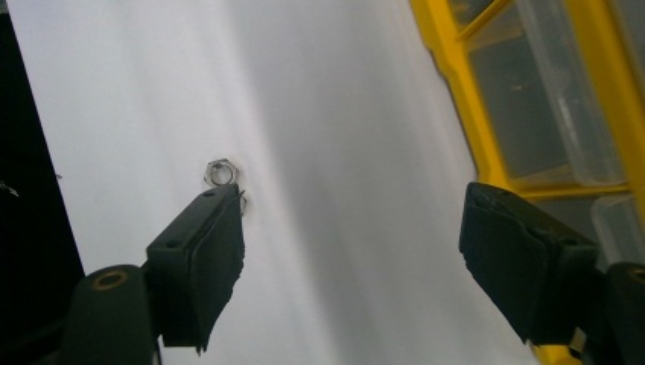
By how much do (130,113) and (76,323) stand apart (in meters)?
0.209

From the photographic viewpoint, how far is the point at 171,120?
0.756ft

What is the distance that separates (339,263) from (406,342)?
7.7 cm

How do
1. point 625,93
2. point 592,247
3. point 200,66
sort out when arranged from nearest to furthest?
point 592,247
point 625,93
point 200,66

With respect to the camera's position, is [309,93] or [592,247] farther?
[309,93]

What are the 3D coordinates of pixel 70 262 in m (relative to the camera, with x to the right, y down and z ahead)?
(-0.183, 0.058, 0.239)

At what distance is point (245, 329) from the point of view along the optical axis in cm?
22.5

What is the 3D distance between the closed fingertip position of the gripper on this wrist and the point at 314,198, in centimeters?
13.0

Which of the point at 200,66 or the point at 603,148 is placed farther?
the point at 200,66

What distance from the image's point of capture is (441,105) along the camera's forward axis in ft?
0.864

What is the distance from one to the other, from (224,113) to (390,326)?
195 mm

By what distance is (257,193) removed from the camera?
0.235 m

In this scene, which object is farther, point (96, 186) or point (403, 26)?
point (403, 26)

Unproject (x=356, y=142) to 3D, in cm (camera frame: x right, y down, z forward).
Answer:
(2.6, -3.0, 25.0)

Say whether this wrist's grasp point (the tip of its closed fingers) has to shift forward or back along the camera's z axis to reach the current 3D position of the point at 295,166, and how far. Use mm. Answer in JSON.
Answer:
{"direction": "forward", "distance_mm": 129}

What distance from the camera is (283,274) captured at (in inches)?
9.15

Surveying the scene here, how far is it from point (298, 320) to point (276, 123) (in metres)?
0.141

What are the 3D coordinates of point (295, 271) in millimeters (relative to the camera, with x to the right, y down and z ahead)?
(-18, 63, 234)

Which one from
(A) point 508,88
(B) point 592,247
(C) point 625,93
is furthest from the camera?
(A) point 508,88

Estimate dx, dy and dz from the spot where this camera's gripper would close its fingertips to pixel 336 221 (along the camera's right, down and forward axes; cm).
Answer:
(0.2, 2.2, 13.0)

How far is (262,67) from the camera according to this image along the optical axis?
24.4cm

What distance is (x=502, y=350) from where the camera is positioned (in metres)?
0.252

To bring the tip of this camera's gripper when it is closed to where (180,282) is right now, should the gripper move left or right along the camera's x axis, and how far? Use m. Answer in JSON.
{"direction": "left", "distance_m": 0.037}

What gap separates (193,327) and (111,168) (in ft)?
0.640

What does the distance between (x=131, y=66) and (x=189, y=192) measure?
9.8 centimetres

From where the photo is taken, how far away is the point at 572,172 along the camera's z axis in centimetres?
17.1

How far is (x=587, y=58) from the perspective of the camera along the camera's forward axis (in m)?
0.155
